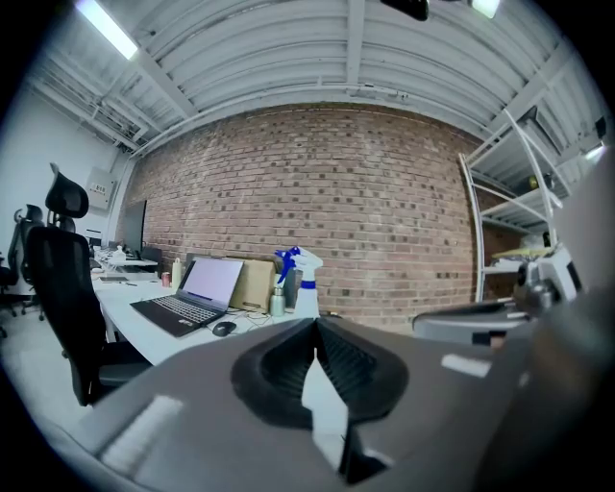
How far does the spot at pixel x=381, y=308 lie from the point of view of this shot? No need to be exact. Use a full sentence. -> The spot at pixel x=381, y=308 lies at roughly 80 centimeters from the camera.
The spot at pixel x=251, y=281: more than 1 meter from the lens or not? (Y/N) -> N
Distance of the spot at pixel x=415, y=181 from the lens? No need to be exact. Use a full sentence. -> The depth of the spot at pixel x=415, y=181 is 86 centimeters.
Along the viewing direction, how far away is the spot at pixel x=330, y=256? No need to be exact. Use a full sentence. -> In camera coordinates, the spot at pixel x=330, y=256 has a depth of 87 centimeters.
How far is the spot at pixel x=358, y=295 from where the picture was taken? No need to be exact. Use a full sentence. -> In camera coordinates, the spot at pixel x=358, y=295 has a depth of 82 centimeters.
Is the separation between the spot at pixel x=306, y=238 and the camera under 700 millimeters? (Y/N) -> N
